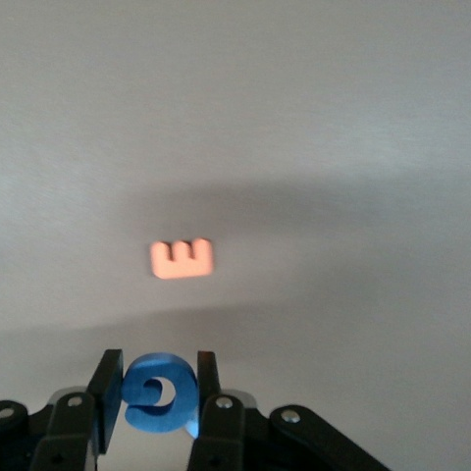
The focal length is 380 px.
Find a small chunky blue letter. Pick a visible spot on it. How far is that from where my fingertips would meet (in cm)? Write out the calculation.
Where the fingertips would meet: pixel (158, 383), depth ≈ 16.4 cm
Small chunky blue letter: pixel (156, 392), depth ≈ 15.2 cm
Forward = object depth − fingertip depth = 15.2 − 16.4 = -1.2 cm
Right of the fingertips ≈ 0.0 cm
Down from the fingertips ≈ -0.1 cm
Total distance = √(forward² + right² + down²) = √((-1.2)² + 0.0² + (-0.1)²) = 1.2 cm
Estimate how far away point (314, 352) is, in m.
0.232
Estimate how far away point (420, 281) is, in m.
0.231
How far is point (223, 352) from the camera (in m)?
0.230
